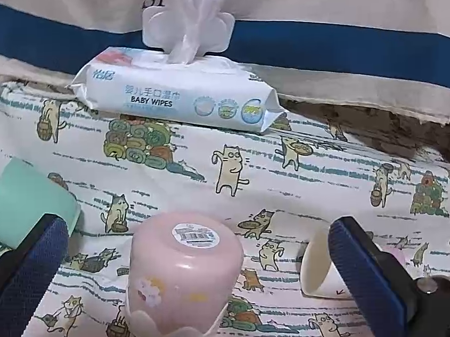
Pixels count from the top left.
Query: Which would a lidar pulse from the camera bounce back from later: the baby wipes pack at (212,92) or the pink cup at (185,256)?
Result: The baby wipes pack
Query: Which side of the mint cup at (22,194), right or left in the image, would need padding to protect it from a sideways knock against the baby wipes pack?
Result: Right
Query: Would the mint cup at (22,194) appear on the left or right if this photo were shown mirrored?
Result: Right
